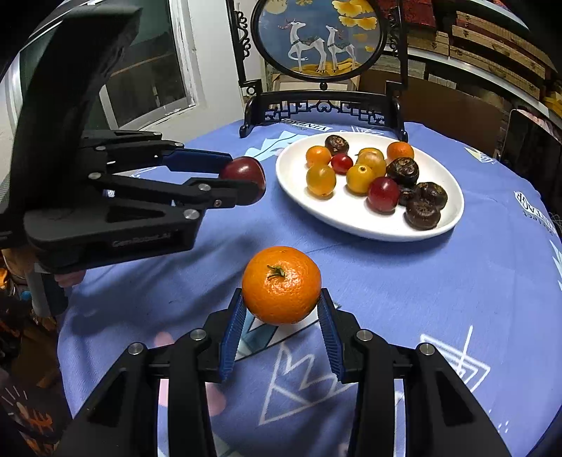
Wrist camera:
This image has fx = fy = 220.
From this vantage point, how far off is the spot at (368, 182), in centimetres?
Depth: 23.1 centimetres.
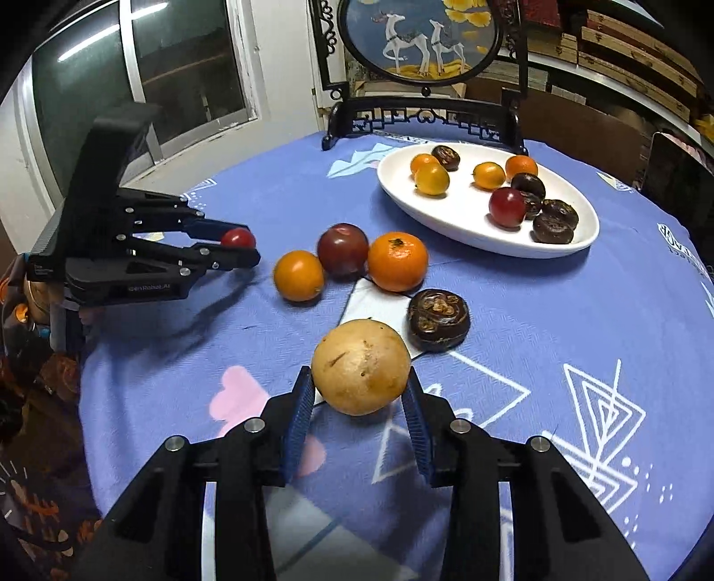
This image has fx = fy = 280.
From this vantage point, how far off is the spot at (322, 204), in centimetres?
Depth: 29.9 centimetres.
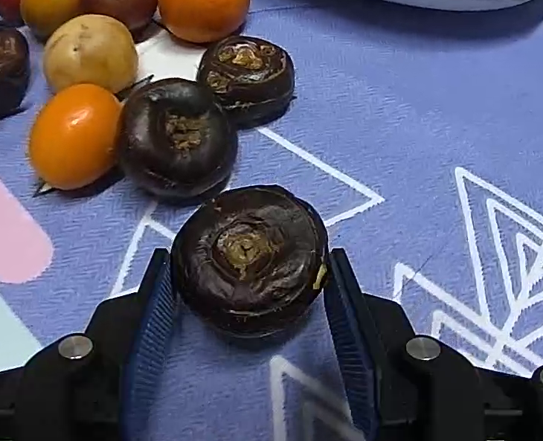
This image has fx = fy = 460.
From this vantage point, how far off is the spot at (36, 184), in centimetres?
Depth: 16.4 centimetres.
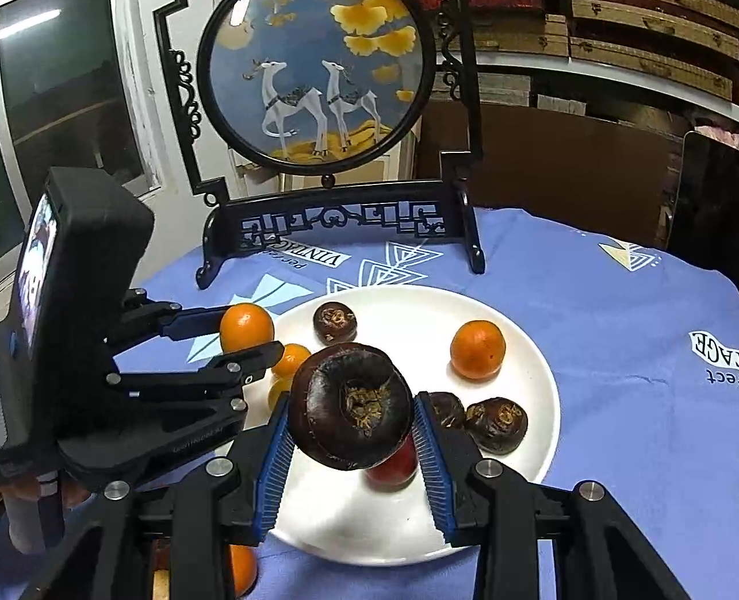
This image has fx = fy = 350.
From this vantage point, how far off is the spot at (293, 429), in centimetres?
Depth: 9.7 centimetres.
